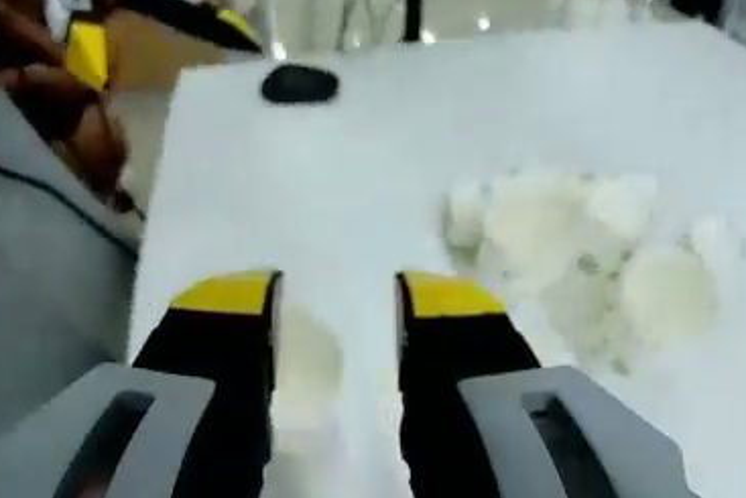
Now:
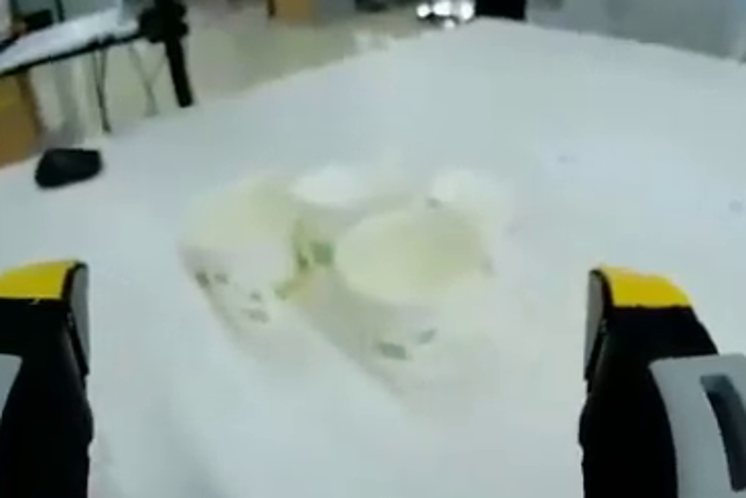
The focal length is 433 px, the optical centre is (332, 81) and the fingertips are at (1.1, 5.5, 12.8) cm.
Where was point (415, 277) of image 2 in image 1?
[652, 307]
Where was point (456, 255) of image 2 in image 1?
[689, 294]
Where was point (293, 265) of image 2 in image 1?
[563, 271]
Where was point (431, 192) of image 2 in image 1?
[688, 232]
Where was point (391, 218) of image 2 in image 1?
[661, 253]
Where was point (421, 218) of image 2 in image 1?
[681, 258]
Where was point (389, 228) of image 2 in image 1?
[660, 263]
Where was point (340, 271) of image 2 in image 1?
[601, 287]
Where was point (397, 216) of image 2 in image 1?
[665, 252]
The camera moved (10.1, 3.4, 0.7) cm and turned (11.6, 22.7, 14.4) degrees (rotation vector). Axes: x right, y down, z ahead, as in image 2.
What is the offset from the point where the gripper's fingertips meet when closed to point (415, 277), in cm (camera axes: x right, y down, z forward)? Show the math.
Same point in image 1: (652, 307)
Lens distortion: too large to triangulate
Depth: about 18.2 cm
Right of the camera: about 3.8 cm
Down from the camera: about 9.0 cm
Offset = (right, down, depth) - fingertips = (3.8, 9.0, 18.2) - (1.1, 5.5, 12.8) = (2.7, 3.5, 5.4) cm
Between the fingers? no
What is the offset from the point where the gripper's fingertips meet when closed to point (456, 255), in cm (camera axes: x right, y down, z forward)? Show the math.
Same point in image 1: (689, 294)
Lens distortion: too large to triangulate
Depth: about 19.6 cm
Right of the camera: about 6.1 cm
Down from the camera: about 8.6 cm
Offset = (right, down, depth) - fingertips = (6.1, 8.6, 19.6) - (1.1, 5.5, 12.8) = (5.0, 3.1, 6.8) cm
Between the fingers? no
